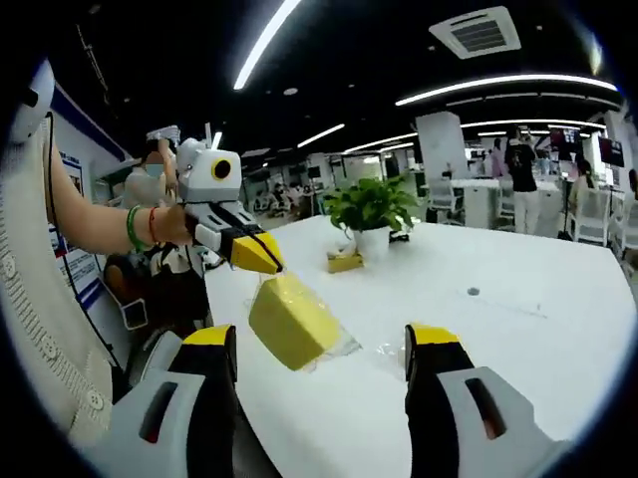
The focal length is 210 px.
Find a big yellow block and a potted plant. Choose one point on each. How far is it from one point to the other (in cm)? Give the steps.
Big yellow block: pixel (292, 321), depth ≈ 17.8 cm
Potted plant: pixel (371, 212), depth ≈ 71.3 cm
Difference across the image ≈ 25.5 cm
Depth difference = 71.3 - 17.8 = 53.5 cm
Total distance = sqrt(difference across the image^2 + depth difference^2) = sqrt(25.5^2 + 53.5^2) = 59.3 cm
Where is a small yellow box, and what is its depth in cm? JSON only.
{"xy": [345, 263], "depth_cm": 78.5}
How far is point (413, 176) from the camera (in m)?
4.781
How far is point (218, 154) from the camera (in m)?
0.216
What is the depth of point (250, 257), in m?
0.190
